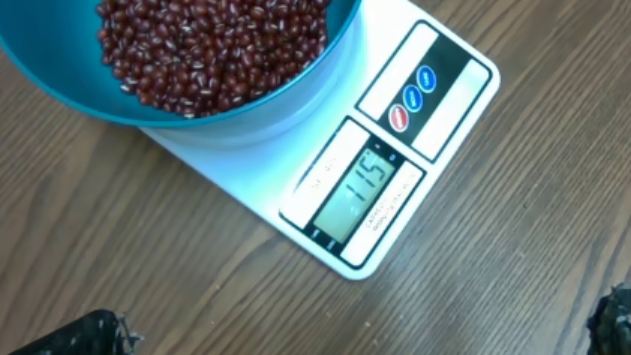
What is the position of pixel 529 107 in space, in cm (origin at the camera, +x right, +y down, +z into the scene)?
(13.2, -4.3, 28.8)

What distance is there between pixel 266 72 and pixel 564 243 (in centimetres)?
19.5

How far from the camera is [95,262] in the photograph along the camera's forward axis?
292mm

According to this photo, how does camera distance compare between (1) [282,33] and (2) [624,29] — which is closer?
(1) [282,33]

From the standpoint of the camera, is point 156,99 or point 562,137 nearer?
point 156,99

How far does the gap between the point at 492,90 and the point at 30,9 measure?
0.24 meters

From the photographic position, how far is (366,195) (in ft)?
0.88

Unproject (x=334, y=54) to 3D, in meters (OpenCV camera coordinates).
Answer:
(0.011, -0.065, 0.257)

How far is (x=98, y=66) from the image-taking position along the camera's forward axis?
0.26 meters

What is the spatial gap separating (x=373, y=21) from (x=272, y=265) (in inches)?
6.02

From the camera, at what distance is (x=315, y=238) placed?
0.27m

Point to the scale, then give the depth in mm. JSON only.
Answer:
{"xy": [242, 153], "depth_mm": 271}

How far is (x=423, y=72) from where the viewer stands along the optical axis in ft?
0.91

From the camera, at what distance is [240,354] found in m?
0.28

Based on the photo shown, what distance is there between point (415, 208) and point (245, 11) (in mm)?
139

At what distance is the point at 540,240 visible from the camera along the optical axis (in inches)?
10.80

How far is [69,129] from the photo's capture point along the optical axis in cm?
30.7

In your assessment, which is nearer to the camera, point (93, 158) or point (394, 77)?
point (394, 77)
